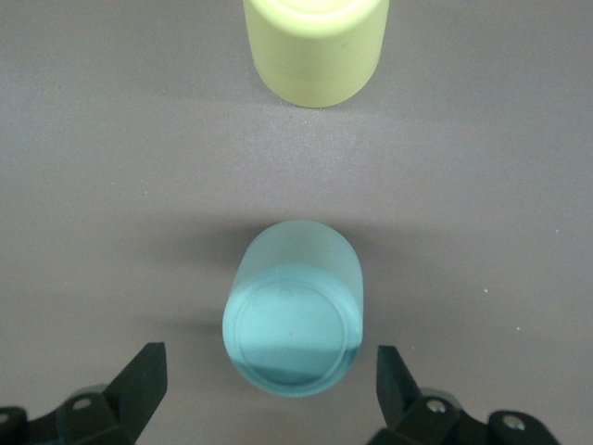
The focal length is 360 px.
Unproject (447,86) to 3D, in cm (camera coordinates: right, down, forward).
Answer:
(8.6, -7.9, 20.6)

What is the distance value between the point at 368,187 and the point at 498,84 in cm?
9.5

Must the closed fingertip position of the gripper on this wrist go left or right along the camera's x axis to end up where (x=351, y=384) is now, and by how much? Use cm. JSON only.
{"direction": "right", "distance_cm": 4.4}

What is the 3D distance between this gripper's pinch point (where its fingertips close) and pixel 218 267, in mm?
78

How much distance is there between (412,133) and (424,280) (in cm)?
8.8

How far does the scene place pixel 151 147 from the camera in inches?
8.52

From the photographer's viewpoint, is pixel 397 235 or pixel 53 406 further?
pixel 53 406

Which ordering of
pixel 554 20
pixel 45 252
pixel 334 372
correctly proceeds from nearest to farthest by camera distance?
pixel 334 372 < pixel 554 20 < pixel 45 252

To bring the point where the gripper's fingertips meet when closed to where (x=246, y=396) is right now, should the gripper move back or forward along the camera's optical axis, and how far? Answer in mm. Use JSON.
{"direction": "forward", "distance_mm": 67}

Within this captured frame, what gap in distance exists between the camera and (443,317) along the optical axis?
0.721ft

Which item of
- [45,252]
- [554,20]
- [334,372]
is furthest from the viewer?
[45,252]

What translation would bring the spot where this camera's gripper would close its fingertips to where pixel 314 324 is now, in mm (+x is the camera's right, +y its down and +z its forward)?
(17, -21, -26)

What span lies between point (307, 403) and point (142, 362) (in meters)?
0.135

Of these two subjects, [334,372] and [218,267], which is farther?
[218,267]

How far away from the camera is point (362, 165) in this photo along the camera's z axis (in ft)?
0.697

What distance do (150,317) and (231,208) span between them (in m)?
0.088

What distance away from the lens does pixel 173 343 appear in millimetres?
229

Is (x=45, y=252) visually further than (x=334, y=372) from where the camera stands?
Yes

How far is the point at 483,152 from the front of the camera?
0.209 metres

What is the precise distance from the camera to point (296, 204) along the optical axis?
21.6cm

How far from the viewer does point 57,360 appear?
23.4 centimetres

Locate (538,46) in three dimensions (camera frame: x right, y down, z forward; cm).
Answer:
(13.6, -10.0, 20.1)

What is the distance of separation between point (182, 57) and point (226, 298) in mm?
148

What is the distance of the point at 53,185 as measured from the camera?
0.221 metres

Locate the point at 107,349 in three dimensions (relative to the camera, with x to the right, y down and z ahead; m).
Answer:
(-0.125, 0.081, 0.231)

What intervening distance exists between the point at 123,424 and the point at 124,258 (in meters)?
0.131

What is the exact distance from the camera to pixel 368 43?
155 mm
